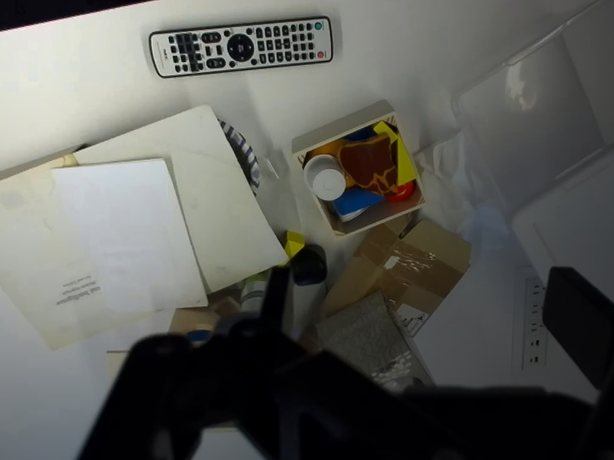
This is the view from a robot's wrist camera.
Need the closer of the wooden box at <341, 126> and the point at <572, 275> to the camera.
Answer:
the point at <572, 275>
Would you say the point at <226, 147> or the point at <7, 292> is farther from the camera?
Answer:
the point at <7, 292>
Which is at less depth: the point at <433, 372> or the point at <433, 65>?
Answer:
the point at <433, 65>
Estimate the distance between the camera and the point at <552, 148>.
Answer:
62.5 cm
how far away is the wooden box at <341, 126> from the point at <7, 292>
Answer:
49.3 cm
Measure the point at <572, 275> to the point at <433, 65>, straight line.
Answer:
49.2 cm
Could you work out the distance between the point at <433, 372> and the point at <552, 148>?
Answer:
41.4 cm
